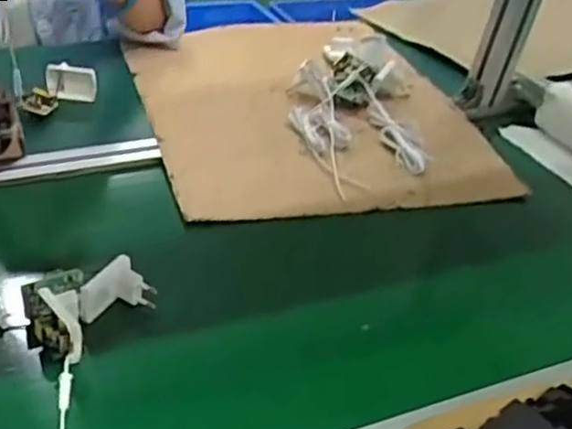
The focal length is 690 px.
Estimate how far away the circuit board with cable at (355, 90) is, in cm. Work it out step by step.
Edge pixels: (322, 50), (367, 187)
Real size ≈ 18.6 cm
Size in pixels = sqrt((367 - 322)^2 + (187 - 50)^2) = 144 px
Depth = focal length * real size / size in pixels = 690 * 18.6 / 144 = 89.1 cm
